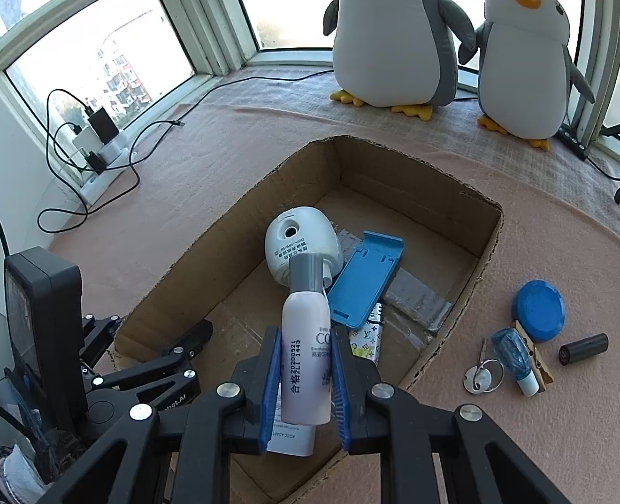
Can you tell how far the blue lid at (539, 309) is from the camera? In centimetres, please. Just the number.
16.6
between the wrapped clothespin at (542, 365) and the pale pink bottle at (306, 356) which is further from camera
wrapped clothespin
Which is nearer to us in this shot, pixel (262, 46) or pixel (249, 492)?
pixel (249, 492)
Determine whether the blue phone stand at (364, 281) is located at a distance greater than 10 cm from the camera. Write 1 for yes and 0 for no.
1
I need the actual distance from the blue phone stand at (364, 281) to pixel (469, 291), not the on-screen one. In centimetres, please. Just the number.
8.0
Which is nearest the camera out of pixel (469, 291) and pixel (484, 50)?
pixel (469, 291)
